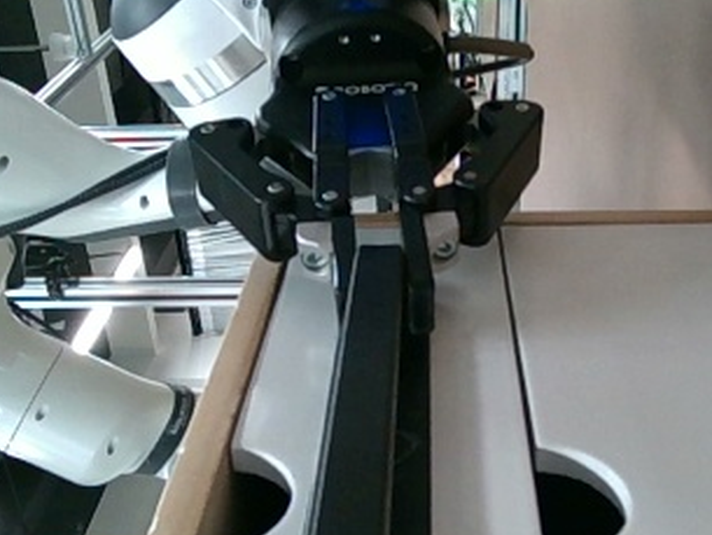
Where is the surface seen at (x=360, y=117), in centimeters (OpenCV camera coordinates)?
(0.2, -4.9, 29.9)

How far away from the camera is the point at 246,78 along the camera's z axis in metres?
0.440

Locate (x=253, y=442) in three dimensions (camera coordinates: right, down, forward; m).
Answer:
(-0.028, 0.048, 0.245)

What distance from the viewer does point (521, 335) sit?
0.930ft

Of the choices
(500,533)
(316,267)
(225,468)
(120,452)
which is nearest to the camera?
(500,533)

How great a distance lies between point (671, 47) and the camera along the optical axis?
527mm

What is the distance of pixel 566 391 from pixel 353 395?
0.277 ft

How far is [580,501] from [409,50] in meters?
0.163

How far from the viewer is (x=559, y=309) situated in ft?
0.973

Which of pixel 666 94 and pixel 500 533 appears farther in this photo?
pixel 666 94

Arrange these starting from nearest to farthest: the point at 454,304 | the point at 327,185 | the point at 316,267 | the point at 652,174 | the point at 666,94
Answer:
the point at 327,185
the point at 454,304
the point at 316,267
the point at 666,94
the point at 652,174

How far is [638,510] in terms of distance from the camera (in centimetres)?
21.3

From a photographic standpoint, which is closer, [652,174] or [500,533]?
[500,533]

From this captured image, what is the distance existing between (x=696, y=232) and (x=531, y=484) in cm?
16.3

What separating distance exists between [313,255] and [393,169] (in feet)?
0.165

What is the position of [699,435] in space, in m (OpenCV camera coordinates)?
(0.092, 0.045, 0.236)

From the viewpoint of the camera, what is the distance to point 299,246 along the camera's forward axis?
1.013 ft

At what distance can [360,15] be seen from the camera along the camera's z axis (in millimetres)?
310

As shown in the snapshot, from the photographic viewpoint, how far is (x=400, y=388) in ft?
0.771

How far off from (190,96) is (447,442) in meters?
0.272

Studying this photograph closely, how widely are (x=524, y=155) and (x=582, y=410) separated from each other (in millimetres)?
100

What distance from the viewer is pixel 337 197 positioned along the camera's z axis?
26.8 cm

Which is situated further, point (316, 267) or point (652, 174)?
point (652, 174)
